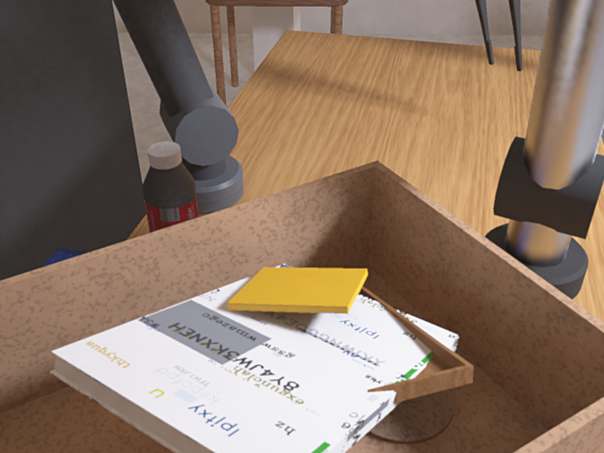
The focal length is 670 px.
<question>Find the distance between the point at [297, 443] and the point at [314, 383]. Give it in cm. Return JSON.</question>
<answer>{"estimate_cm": 6.0}</answer>
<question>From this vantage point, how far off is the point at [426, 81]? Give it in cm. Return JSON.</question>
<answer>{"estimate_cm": 106.1}</answer>
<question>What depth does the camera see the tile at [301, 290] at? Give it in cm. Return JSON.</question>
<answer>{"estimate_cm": 47.6}</answer>
